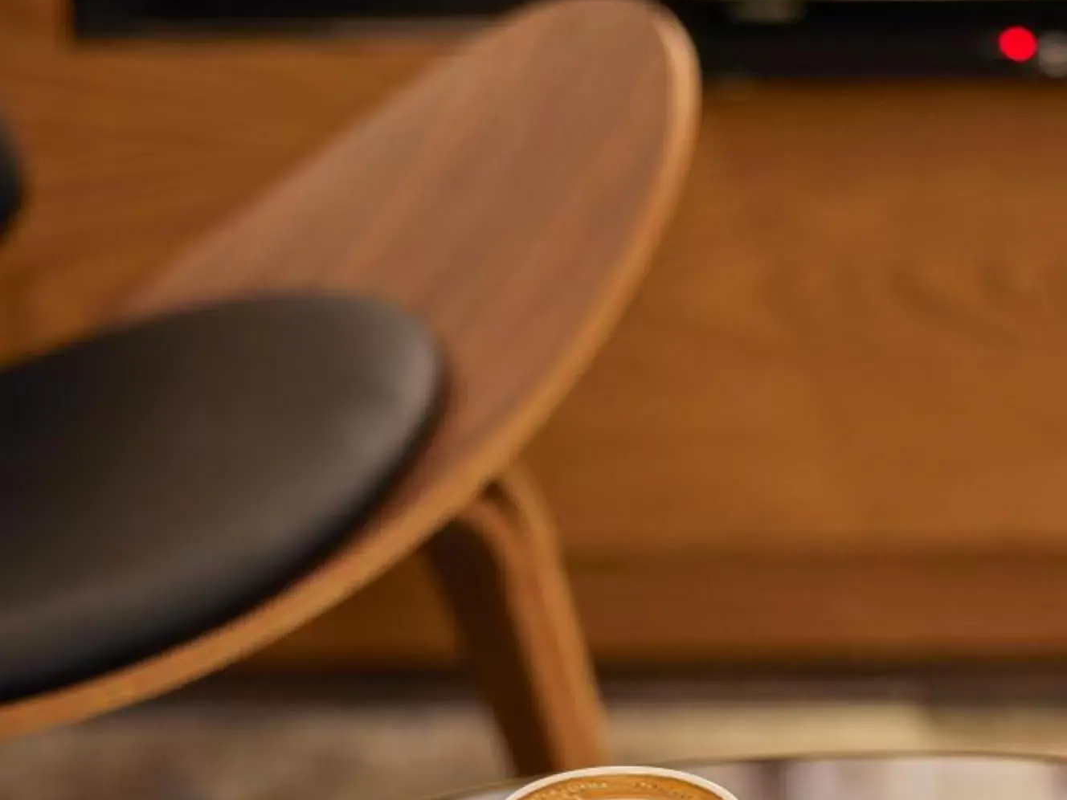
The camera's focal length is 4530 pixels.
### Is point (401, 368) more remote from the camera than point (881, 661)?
no

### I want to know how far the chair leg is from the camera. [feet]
around 6.5 feet

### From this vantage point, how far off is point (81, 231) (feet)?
around 7.8 feet

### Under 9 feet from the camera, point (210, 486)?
yes

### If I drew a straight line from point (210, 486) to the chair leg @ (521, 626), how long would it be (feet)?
around 0.5 feet

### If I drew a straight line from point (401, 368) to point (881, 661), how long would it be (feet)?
around 2.1 feet

